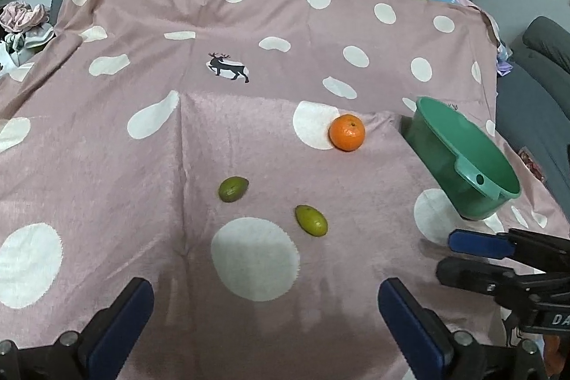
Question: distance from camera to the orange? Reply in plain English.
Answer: 11.7 in.

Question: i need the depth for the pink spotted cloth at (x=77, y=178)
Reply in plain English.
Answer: The camera is 7.7 in from the pink spotted cloth at (x=77, y=178).

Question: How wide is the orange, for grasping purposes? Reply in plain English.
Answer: It measures about 1.7 in.

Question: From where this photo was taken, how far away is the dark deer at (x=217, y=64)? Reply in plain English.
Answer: Depth: 15.4 in.

